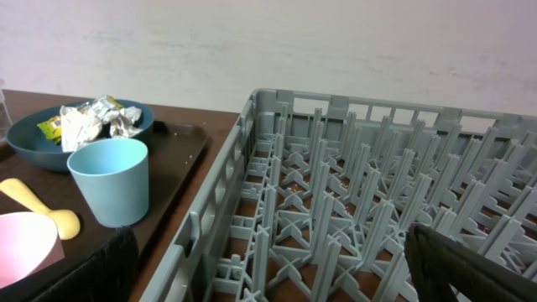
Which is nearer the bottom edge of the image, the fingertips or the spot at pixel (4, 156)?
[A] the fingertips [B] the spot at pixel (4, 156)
[A] the fingertips
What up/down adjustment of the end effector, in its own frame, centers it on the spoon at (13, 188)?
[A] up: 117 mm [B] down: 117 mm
[B] down: 117 mm
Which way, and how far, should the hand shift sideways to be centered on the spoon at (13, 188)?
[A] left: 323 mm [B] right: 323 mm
[A] left: 323 mm
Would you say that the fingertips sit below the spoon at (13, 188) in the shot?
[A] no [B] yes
[B] yes
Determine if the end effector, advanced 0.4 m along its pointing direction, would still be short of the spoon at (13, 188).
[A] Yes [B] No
[B] No
